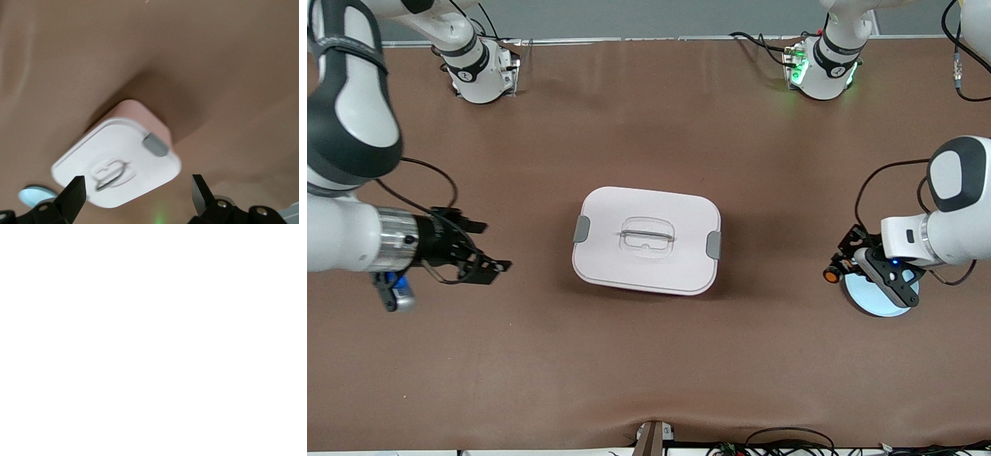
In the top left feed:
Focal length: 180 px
With the gripper as reference, the white lid near (116, 168) sits to the left.
With the gripper as reference, the grey clip near (155, 144) sits to the right.
The remaining forward travel before the fingers are even with the grey clip near (155, 144) is 23.1 centimeters.
Ignoring sideways offset, the white lid near (116, 168) is ahead of the fingertips along the tool axis by 28.5 centimeters.
